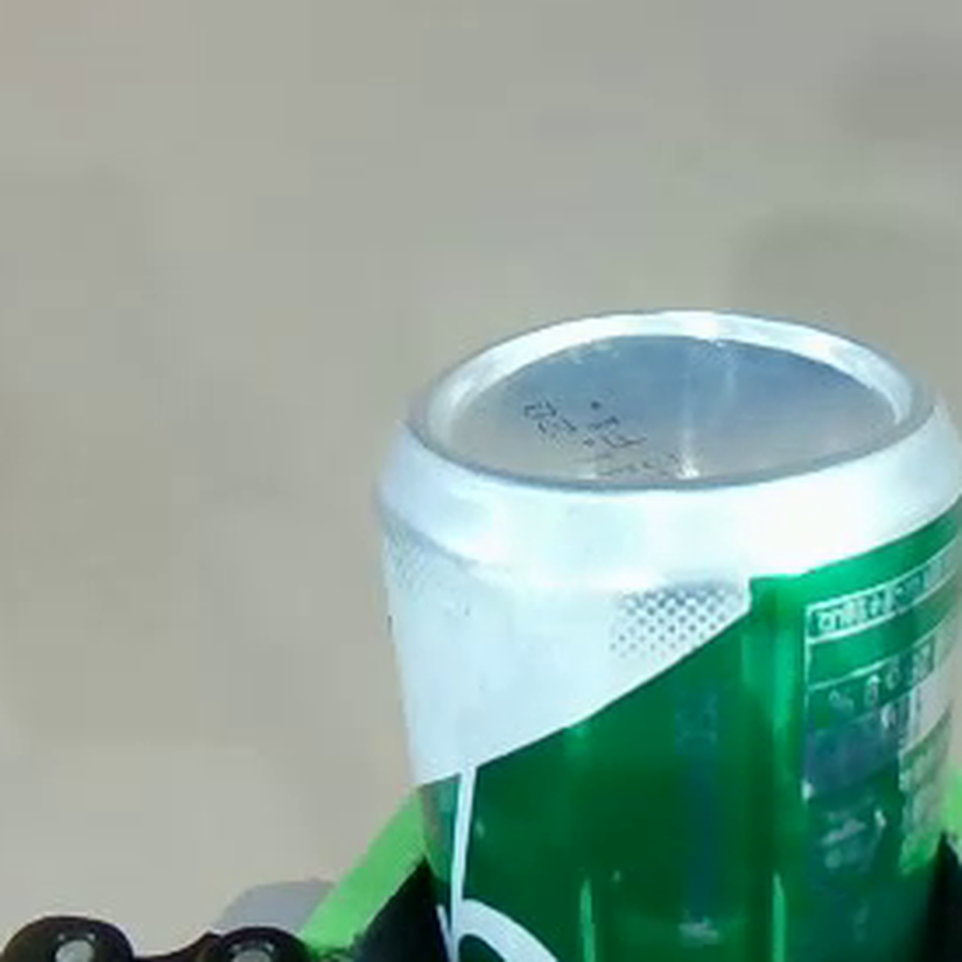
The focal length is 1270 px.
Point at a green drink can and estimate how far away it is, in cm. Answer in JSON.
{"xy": [673, 529], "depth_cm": 9.0}
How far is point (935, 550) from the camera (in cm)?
9.8
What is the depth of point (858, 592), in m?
0.093
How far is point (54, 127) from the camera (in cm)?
27.4
